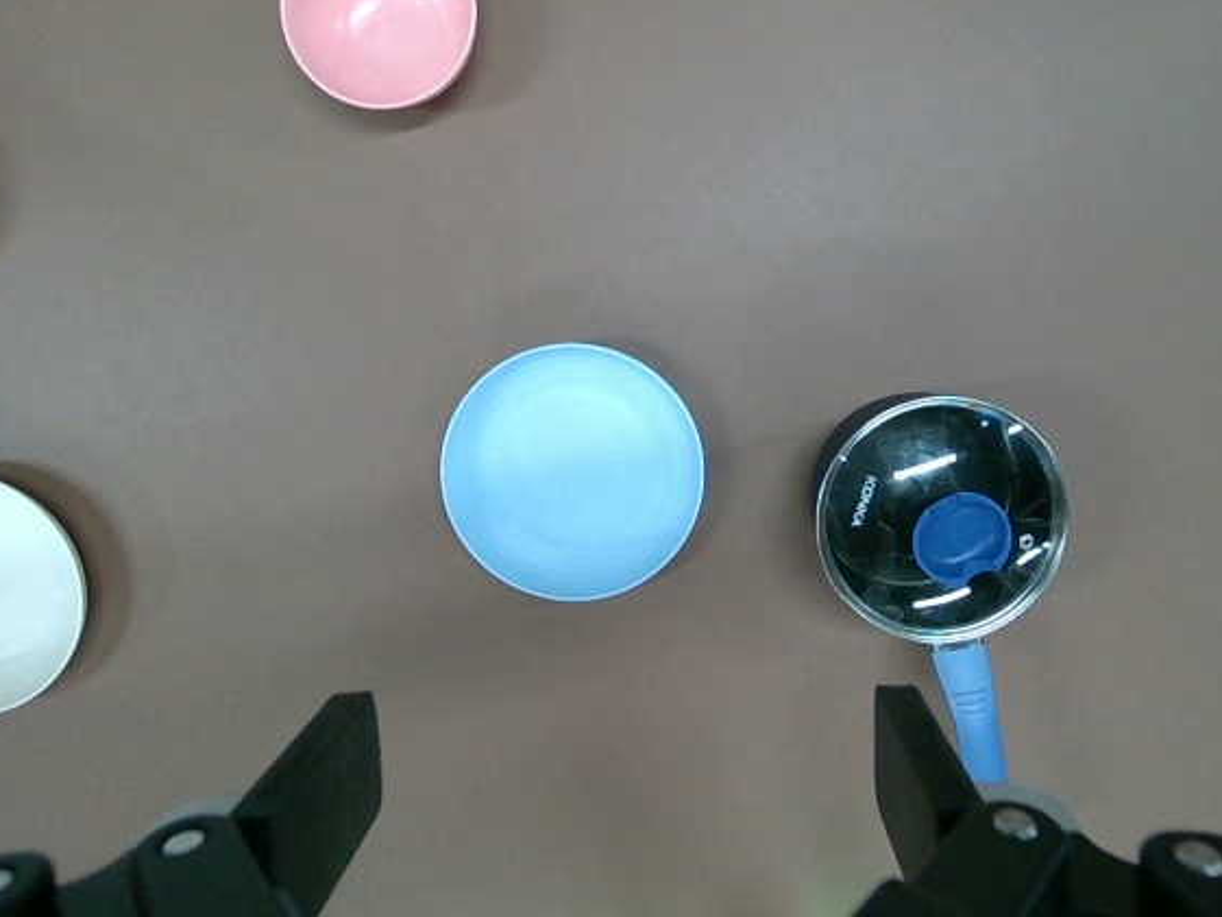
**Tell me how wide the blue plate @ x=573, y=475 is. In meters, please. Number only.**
0.199

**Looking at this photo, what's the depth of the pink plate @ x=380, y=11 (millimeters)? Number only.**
612

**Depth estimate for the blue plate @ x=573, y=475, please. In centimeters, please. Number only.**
65.9

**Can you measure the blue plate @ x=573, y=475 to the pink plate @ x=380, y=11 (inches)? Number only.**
14.7

